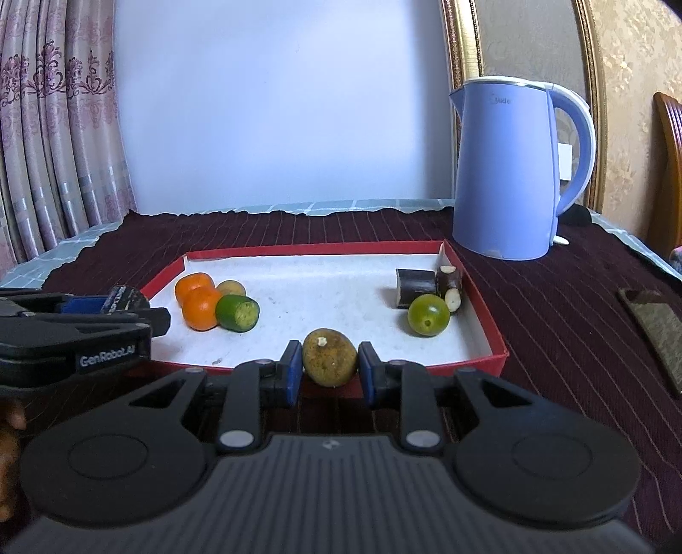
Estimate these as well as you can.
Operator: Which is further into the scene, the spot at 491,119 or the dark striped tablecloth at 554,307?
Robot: the spot at 491,119
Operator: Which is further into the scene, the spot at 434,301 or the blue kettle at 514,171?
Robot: the blue kettle at 514,171
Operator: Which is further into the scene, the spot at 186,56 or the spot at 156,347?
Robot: the spot at 186,56
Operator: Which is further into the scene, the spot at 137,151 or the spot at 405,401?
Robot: the spot at 137,151
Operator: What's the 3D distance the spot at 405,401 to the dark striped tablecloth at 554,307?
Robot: approximately 271 millimeters
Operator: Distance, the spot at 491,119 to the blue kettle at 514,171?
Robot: approximately 68 millimeters
